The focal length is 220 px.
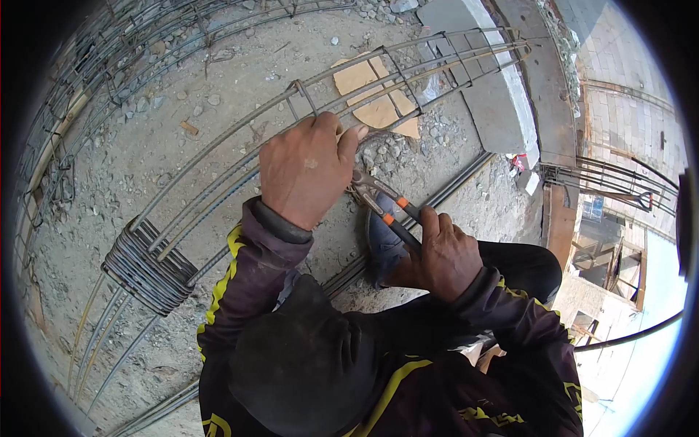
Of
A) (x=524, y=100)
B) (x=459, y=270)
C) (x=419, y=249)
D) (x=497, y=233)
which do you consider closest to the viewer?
(x=459, y=270)

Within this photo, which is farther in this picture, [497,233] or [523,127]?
[497,233]

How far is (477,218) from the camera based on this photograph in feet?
2.73

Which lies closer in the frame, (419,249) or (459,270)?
(459,270)

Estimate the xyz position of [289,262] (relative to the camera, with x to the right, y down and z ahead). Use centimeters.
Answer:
(-5.8, 3.5, 19.9)

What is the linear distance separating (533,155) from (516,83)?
569mm

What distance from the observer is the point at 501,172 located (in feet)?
2.78

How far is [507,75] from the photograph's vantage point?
0.45 meters

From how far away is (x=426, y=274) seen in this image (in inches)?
10.73

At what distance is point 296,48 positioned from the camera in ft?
1.30

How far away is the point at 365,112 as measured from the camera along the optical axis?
52.5 cm

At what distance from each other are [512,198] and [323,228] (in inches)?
40.04

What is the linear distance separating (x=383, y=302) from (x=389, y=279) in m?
0.14

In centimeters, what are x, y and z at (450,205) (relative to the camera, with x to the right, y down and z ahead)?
(34.0, -6.6, 72.6)

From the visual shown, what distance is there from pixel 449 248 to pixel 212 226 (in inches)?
18.29

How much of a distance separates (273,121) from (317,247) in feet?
1.04

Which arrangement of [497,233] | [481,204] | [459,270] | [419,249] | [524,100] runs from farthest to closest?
[497,233], [481,204], [524,100], [419,249], [459,270]

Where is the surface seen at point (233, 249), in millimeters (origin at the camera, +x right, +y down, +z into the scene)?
(-120, 25, 203)

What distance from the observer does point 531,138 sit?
1.846ft

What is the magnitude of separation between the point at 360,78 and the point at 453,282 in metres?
0.52

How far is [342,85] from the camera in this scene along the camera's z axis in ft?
1.54

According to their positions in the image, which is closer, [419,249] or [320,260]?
[419,249]

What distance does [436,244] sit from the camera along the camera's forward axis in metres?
0.26
